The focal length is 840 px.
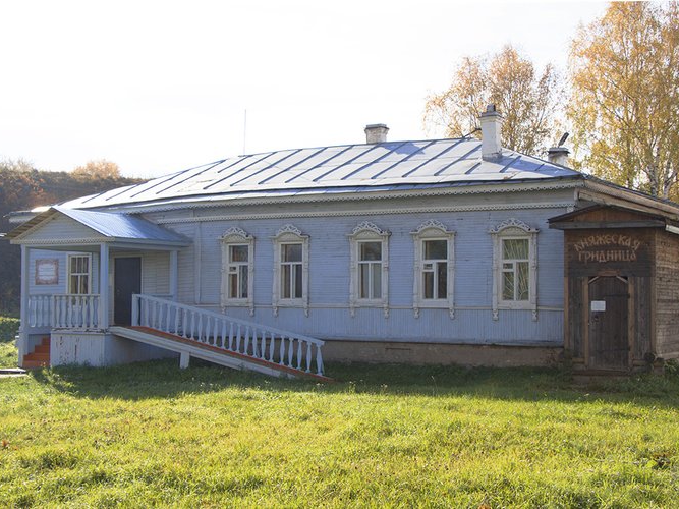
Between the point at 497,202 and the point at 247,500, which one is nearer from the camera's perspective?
the point at 247,500

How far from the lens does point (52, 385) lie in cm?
1525

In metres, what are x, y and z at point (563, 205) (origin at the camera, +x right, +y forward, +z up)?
(4.23, 15.89, 0.93)

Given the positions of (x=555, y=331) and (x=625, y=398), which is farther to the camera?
(x=555, y=331)

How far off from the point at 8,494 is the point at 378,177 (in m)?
11.8

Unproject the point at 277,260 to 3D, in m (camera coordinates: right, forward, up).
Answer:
(-1.39, 18.79, -0.12)

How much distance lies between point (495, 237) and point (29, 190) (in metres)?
31.7

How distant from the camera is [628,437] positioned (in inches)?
363

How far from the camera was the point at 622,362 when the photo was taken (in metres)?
14.6

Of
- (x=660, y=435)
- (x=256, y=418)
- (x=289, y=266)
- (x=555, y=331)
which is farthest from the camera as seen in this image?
(x=289, y=266)

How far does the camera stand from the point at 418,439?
9.22 m

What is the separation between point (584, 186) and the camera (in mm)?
15643

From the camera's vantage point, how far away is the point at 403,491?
7.46 meters

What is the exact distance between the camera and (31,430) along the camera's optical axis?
1043 cm

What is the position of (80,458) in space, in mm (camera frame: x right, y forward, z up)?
(-2714, 8844, -2142)

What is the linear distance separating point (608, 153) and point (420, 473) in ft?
77.9

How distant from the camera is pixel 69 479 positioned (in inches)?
322

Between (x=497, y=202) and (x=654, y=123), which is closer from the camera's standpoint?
(x=497, y=202)

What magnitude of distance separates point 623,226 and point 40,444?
32.5 ft

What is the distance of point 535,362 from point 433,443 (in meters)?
7.36

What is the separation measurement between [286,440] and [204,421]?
1.68 m

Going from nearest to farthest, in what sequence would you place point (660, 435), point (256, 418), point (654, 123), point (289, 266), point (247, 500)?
point (247, 500) → point (660, 435) → point (256, 418) → point (289, 266) → point (654, 123)

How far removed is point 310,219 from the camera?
60.4ft
